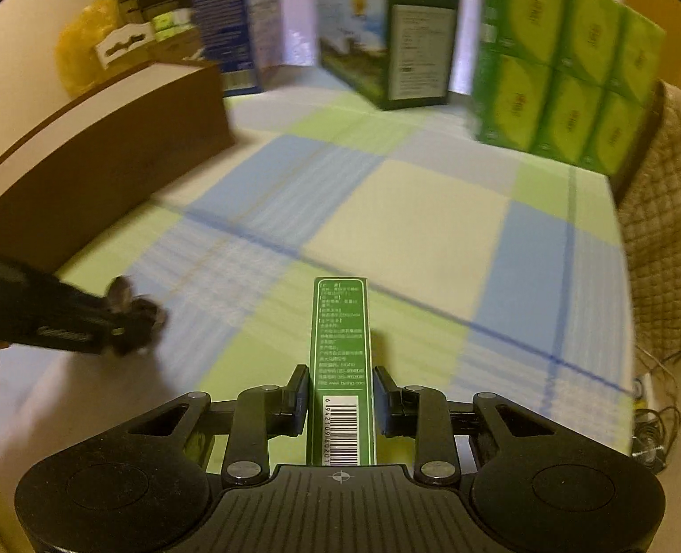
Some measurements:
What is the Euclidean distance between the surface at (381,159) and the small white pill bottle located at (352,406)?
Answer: small white pill bottle not visible
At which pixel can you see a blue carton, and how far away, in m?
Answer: (231,33), 0.411m
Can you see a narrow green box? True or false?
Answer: true
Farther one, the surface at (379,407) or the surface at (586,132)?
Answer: the surface at (586,132)
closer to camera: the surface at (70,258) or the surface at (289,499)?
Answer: the surface at (289,499)
